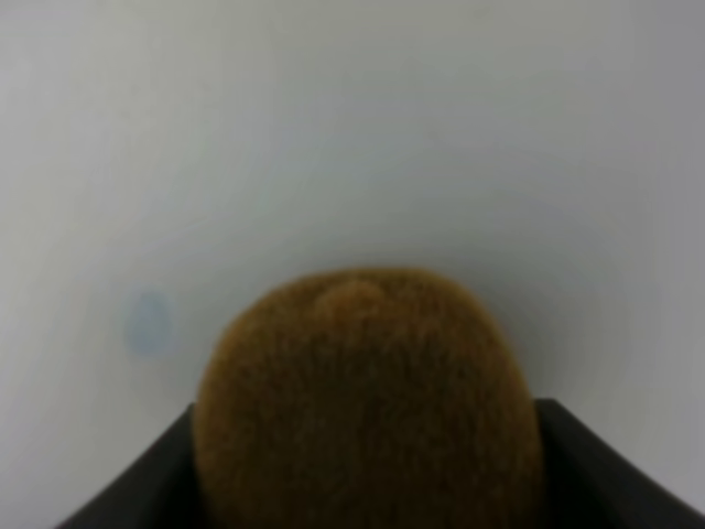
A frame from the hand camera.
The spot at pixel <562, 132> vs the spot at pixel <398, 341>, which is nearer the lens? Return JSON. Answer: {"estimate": "spot at pixel <398, 341>"}
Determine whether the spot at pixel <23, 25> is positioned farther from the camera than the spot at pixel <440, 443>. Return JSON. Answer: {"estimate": true}
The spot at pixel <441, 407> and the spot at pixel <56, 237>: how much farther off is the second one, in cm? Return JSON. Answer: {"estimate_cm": 3.1}
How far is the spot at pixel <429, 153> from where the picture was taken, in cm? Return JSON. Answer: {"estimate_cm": 12.3}
